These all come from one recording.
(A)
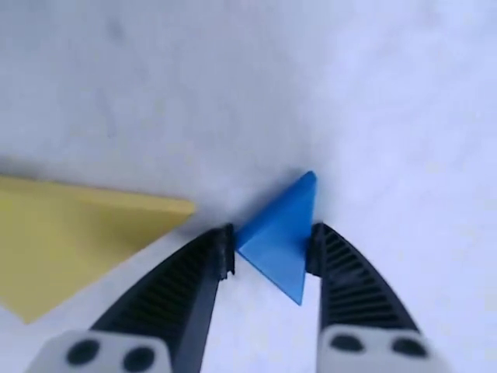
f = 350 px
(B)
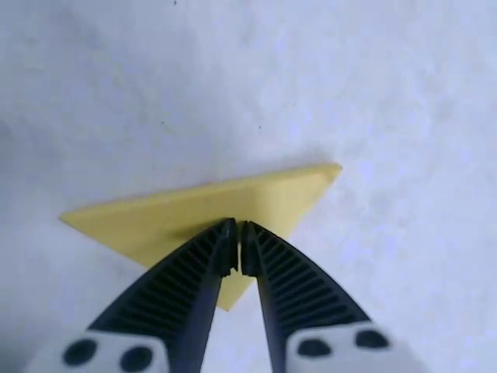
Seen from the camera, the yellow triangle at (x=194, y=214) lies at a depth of 12.6 centimeters.
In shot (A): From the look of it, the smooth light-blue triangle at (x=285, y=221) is 11.3 centimeters from the camera.
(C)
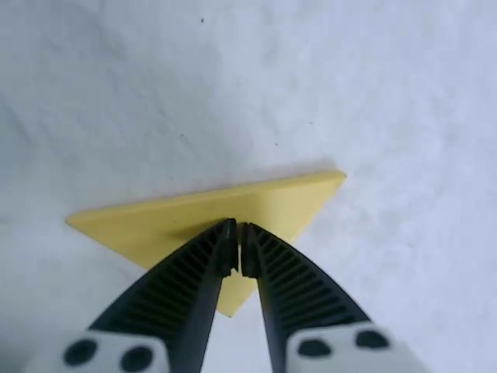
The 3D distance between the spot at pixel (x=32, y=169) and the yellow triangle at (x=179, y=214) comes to 5.1 centimeters.
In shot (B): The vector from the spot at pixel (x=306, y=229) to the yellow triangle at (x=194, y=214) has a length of 4.3 centimeters.
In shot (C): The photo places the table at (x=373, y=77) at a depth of 12.1 centimeters.
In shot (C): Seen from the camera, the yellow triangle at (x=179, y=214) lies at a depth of 12.6 centimeters.
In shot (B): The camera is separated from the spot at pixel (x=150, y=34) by 11.1 centimeters.
